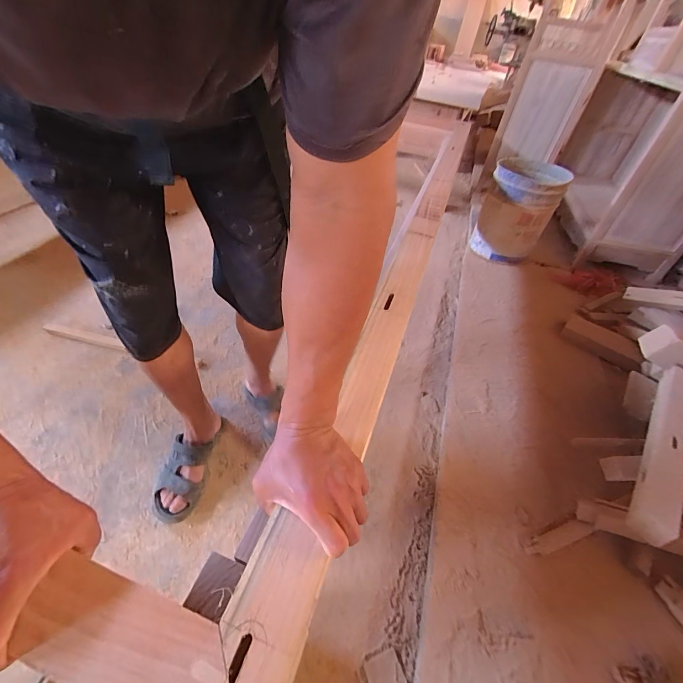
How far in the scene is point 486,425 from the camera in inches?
35.22

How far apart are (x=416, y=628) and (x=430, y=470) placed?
32.1cm

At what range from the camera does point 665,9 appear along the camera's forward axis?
1.404m

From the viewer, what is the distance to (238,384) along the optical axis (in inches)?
39.63

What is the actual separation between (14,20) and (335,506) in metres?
0.382

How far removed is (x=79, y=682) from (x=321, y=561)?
0.194 meters

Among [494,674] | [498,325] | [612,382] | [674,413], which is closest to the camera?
[494,674]

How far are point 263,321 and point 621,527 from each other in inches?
31.44

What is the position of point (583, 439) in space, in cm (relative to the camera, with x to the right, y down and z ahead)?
(58.3, 23.6, 79.7)

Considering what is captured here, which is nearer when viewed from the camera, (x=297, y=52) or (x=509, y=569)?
(x=297, y=52)

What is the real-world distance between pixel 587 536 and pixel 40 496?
0.918 metres

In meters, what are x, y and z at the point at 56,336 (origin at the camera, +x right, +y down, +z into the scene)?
(-0.926, -0.017, 1.075)

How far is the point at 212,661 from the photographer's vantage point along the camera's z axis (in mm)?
261

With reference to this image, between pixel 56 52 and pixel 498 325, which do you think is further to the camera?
pixel 498 325

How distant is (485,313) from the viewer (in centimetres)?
134.3

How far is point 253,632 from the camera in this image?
275 mm

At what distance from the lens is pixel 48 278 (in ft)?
4.360

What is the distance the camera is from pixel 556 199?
1.522 m

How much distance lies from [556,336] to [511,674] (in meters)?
1.053

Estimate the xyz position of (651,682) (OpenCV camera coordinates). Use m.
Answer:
(0.516, 0.567, 0.550)

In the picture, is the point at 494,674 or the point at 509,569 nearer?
the point at 494,674

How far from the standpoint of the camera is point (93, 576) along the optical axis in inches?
11.54

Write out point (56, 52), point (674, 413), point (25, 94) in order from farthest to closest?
point (674, 413) → point (25, 94) → point (56, 52)
